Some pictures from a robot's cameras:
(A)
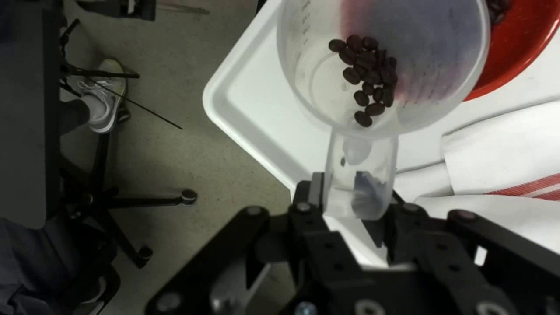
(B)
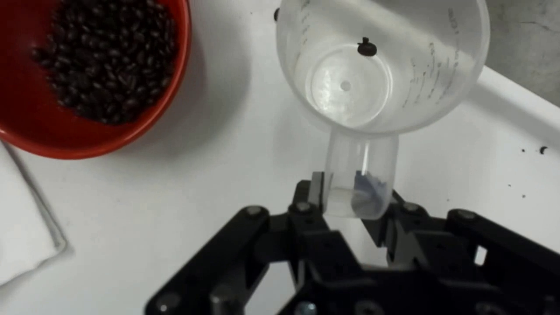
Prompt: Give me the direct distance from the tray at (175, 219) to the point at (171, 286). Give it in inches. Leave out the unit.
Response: 7.1

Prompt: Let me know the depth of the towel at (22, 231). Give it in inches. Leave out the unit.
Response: 10.1

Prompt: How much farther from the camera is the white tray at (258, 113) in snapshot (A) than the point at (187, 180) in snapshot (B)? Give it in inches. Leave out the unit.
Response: 5.1

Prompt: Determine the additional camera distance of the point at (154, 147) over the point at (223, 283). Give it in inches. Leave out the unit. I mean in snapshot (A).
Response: 48.3

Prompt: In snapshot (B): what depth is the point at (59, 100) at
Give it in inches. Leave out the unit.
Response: 9.6

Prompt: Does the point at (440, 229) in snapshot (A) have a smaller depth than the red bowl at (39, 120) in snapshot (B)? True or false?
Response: true

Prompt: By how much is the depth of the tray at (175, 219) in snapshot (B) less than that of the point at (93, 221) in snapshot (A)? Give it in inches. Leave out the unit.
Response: 42.3

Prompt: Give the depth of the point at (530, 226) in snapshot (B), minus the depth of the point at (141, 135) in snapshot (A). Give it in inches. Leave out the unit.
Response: -42.3

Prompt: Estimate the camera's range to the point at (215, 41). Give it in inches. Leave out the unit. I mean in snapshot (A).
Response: 43.2

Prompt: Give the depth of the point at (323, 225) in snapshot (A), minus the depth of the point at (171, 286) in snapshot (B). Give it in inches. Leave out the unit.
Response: 1.2

